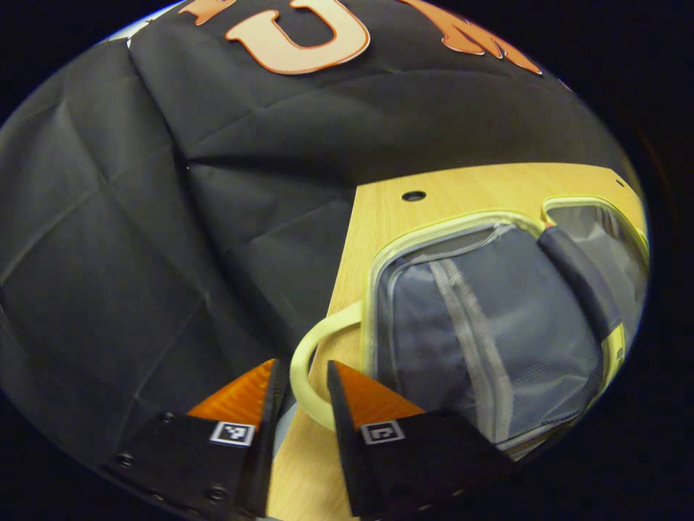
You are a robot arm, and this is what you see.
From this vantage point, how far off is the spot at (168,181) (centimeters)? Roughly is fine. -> 45 cm
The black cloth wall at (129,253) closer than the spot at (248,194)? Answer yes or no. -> Yes
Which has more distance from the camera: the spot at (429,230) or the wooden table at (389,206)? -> The wooden table at (389,206)
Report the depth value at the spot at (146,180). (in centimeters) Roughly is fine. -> 39 cm
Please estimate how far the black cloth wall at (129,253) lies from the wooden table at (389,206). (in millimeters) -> 631 mm
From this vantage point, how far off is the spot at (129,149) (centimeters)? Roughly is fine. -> 32 cm
